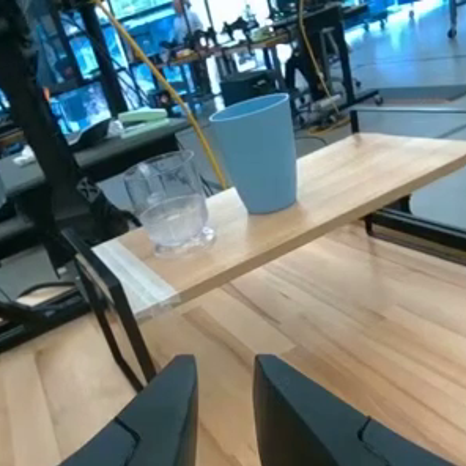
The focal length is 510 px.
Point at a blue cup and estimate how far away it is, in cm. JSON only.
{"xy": [252, 126], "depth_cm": 47.4}
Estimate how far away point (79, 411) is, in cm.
57.7
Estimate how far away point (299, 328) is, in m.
0.590
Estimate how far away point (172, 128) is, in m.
1.160
